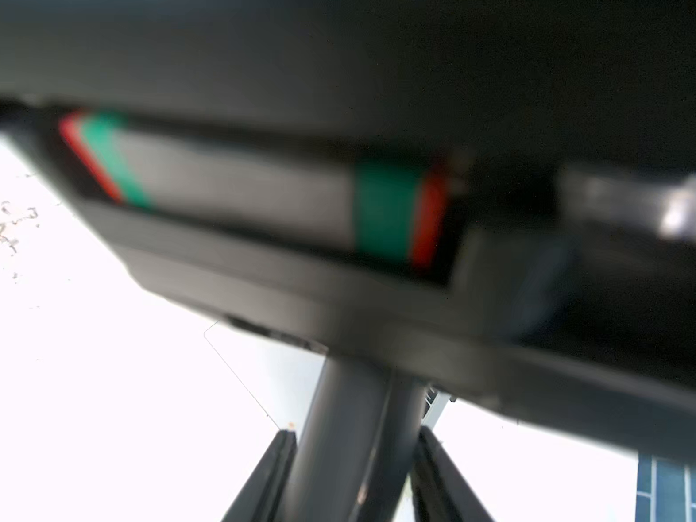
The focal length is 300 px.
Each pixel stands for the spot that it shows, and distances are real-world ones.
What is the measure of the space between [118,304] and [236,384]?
4.25 inches

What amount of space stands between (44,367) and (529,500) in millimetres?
509

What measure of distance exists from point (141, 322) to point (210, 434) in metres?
0.098

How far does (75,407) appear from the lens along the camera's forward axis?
0.198 meters

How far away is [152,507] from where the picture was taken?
0.660 ft

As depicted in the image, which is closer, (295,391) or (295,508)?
(295,508)

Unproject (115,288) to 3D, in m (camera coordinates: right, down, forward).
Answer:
(-0.180, 0.020, 0.228)

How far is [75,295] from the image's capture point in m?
0.215

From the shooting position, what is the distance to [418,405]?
7.5cm

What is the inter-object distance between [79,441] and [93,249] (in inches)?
4.95

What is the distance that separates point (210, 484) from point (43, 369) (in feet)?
0.448

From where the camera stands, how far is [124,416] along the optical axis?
209mm

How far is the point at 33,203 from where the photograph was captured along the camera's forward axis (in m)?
0.219

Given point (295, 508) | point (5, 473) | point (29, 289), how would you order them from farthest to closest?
1. point (29, 289)
2. point (5, 473)
3. point (295, 508)

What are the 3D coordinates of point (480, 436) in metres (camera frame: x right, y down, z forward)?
(0.160, 0.198, 0.359)

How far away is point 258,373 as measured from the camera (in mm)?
257

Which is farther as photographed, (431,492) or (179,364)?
(179,364)

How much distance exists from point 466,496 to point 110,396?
0.245m

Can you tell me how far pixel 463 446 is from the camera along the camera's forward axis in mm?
343

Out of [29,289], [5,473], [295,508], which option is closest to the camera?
[295,508]

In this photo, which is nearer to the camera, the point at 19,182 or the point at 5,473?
the point at 5,473

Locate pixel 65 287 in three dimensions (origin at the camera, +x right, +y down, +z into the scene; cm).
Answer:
(-20.5, 1.8, 21.3)

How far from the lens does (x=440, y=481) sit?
6.9 centimetres
